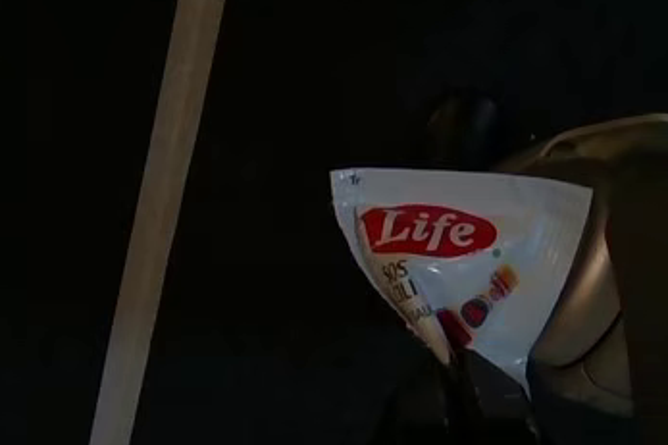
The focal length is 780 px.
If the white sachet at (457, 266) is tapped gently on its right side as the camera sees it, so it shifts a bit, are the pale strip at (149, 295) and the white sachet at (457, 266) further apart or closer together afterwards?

closer together

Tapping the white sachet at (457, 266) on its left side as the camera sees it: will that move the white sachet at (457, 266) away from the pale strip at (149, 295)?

yes

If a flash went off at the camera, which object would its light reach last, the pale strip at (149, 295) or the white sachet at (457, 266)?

the pale strip

